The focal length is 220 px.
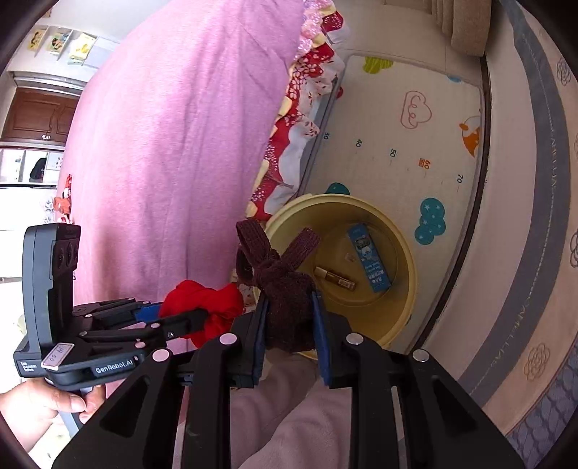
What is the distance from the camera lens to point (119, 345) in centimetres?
9.5

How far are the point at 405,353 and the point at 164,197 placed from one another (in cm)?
66.3

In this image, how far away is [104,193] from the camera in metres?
0.210

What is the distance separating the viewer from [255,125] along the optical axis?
0.298m

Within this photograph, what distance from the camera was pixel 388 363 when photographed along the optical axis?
0.219 ft

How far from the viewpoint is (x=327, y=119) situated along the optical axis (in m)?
0.580

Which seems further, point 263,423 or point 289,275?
point 263,423

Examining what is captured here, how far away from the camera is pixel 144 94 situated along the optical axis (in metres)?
0.174

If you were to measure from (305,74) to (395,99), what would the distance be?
29.8cm

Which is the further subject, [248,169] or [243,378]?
[248,169]

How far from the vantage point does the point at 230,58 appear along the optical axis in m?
0.208

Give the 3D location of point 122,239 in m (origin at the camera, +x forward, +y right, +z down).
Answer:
(0.215, -0.200, -0.004)

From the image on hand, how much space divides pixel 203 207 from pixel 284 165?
0.224 meters

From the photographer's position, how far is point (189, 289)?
0.177 meters

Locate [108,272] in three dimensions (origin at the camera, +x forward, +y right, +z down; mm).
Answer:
(222, -238, 40)

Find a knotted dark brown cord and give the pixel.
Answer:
(285, 289)

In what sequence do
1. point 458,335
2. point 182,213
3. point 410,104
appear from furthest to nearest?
point 410,104 → point 458,335 → point 182,213

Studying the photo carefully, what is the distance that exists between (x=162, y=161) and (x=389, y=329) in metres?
0.397
